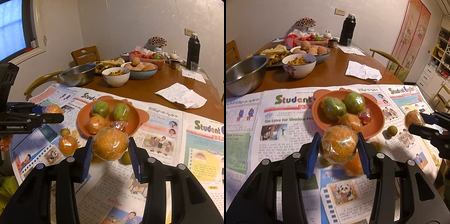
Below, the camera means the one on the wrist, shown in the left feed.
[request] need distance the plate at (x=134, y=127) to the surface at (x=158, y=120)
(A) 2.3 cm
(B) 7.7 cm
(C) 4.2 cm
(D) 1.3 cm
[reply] B
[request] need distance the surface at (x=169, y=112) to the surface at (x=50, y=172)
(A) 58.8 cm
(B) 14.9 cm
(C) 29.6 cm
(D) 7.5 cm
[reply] C
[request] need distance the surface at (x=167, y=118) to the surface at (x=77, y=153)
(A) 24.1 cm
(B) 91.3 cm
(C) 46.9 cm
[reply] A
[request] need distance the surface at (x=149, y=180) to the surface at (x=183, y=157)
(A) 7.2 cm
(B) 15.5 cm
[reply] B
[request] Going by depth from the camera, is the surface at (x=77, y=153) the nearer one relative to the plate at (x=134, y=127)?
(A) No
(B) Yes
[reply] B
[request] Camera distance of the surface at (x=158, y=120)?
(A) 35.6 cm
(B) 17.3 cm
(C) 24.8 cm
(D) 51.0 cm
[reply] C
